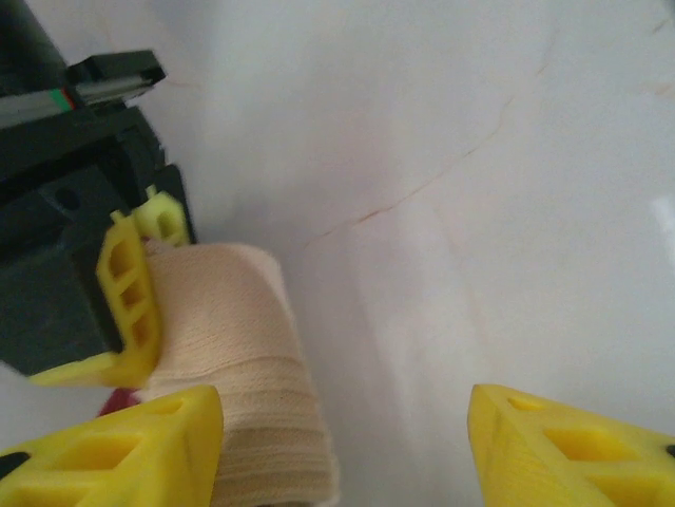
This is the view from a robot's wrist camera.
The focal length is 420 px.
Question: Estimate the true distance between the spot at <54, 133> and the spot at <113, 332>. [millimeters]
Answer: 49 mm.

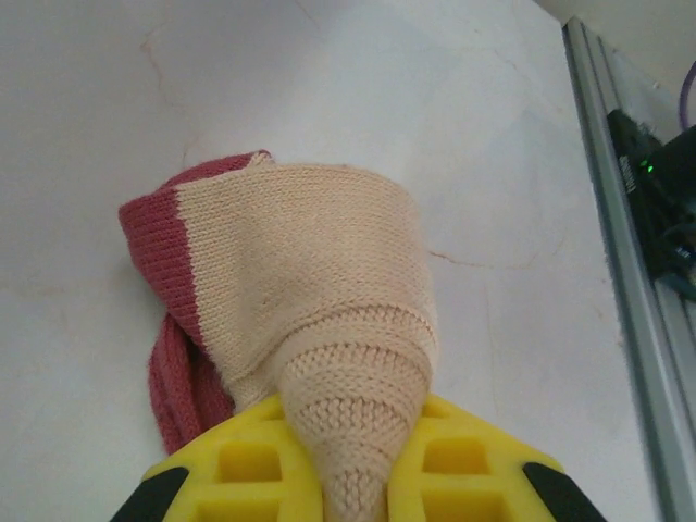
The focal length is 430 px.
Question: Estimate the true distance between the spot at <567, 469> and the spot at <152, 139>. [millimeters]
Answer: 194 mm.

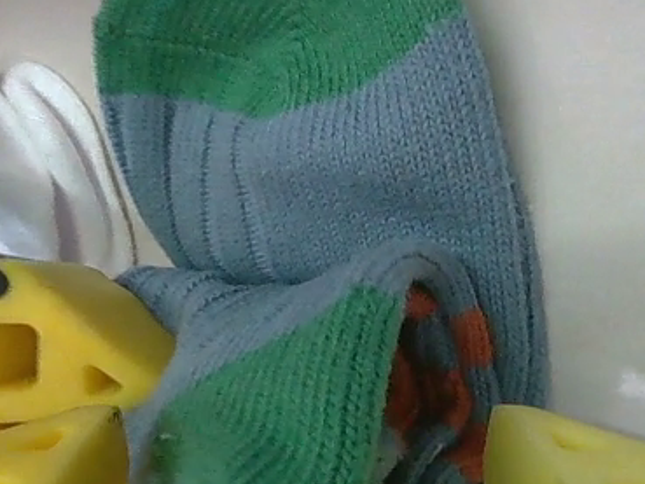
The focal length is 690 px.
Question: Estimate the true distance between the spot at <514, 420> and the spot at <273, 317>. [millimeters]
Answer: 34 mm.

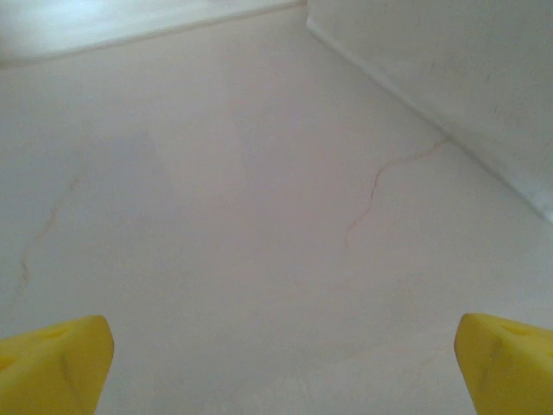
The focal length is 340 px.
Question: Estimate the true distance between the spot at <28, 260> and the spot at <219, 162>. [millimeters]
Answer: 128 mm.

